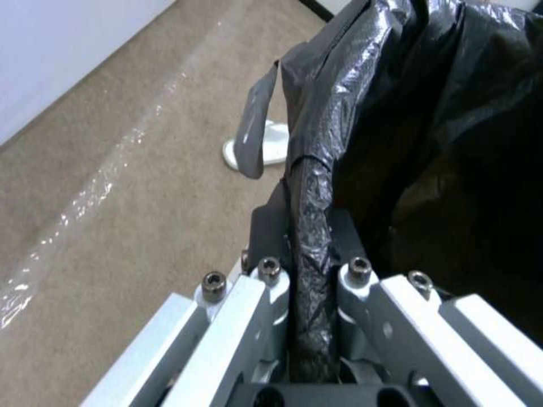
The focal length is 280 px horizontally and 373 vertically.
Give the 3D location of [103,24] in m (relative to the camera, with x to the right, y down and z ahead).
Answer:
(-0.419, -0.330, 0.671)

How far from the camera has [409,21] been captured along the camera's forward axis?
0.13 meters

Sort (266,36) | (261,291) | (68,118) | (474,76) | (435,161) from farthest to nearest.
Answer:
(266,36) → (68,118) → (435,161) → (474,76) → (261,291)

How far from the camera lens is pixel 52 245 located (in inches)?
19.74

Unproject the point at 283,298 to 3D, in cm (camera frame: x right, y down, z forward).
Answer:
(0.4, 2.3, 8.9)

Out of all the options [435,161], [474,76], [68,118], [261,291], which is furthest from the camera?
[68,118]

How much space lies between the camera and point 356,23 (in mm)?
123

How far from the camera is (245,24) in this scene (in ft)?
3.92

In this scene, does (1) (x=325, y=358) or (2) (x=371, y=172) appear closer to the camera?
(1) (x=325, y=358)

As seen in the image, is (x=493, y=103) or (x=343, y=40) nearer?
(x=343, y=40)

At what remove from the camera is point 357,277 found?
0.09 meters

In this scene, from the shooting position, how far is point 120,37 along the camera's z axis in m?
0.76

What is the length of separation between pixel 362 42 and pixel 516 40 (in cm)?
10.0

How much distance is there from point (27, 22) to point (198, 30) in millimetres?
616

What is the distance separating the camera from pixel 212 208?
68.7cm

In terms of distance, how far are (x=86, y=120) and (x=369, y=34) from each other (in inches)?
28.70

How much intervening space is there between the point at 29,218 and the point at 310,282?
624mm

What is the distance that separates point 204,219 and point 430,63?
0.58 metres

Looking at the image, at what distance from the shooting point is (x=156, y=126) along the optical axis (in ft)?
2.40

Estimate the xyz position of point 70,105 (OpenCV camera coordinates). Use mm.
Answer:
(-485, -174, 650)

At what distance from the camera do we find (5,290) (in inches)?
17.45

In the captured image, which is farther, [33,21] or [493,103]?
[33,21]

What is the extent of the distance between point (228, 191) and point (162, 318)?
0.67 m
